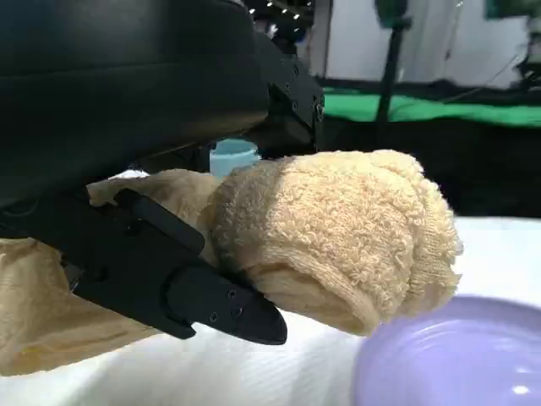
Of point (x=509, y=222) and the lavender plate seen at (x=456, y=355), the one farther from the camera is point (x=509, y=222).
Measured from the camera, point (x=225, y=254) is 10.6 cm away.
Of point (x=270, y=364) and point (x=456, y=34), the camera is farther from point (x=456, y=34).
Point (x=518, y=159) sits 64.4 cm from the camera.
